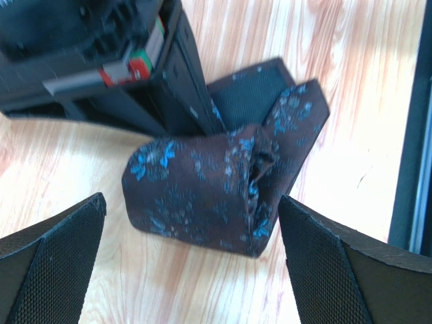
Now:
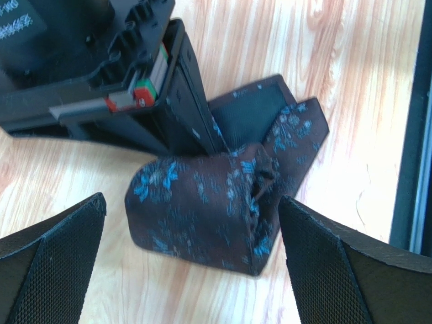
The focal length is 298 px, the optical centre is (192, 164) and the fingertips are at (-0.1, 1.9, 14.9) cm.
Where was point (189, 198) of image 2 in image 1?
[186, 176]
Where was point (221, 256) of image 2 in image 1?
[219, 235]
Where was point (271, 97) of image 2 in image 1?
[271, 79]
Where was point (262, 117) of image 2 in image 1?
[261, 99]
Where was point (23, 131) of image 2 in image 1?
[20, 111]
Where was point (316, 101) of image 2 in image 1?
[317, 83]
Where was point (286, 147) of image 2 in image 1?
[285, 130]
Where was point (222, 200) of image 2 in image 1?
[219, 177]
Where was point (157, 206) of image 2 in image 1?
[154, 184]
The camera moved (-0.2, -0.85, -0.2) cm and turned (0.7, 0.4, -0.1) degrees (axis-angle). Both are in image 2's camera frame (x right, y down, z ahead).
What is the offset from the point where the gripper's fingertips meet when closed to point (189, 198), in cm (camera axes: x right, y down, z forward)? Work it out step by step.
In image 1: (186, 176)
Lens distortion: small
With the camera's turn undone = (186, 176) rotated by (-0.7, -0.4, 0.1) degrees = (184, 180)
Parallax in y = 180 - 198 = -18 px
Pixels from centre = 180 - 164 = 16 px
Depth = (focal length * move down - pixels from centre * move ahead) / parallax = (298 * (-0.85) - 16 * (-0.2)) / (-18) = (-253.3 - (-3.2)) / (-18) = -250.1 / (-18) = 13.9 cm
Right of the camera = (x - centre x) * depth / focal length = (189 - 192) * 13.9 / 298 = -0.1 cm
Down from the camera = (y - centre y) * depth / focal length = (198 - 164) * 13.9 / 298 = 1.6 cm
From the fingertips = (right, down, depth) - fingertips = (-0.1, 1.6, 13.9) - (-0.1, 1.9, 14.9) = (0.0, -0.3, -1.0) cm
Would closing now pinch that exact spot? yes
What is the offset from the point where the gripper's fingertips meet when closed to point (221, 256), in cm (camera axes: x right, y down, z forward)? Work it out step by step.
In image 1: (219, 235)
Lens distortion: small
With the camera's turn undone = (219, 235) rotated by (-0.7, -0.4, 0.1) degrees = (217, 239)
Parallax in y = 239 - 256 = -17 px
Pixels from centre = 239 - 164 = 75 px
Depth = (focal length * move down - pixels from centre * move ahead) / parallax = (298 * (-0.85) - 75 * (-0.2)) / (-17) = (-253.3 - (-15)) / (-17) = -238.3 / (-17) = 14.0 cm
Right of the camera = (x - centre x) * depth / focal length = (221 - 192) * 14.0 / 298 = 1.4 cm
Down from the camera = (y - centre y) * depth / focal length = (256 - 164) * 14.0 / 298 = 4.3 cm
From the fingertips = (right, down, depth) - fingertips = (1.4, 4.3, 14.0) - (-0.1, 1.9, 14.9) = (1.5, 2.4, -0.9) cm
Would closing now pinch that exact spot? yes
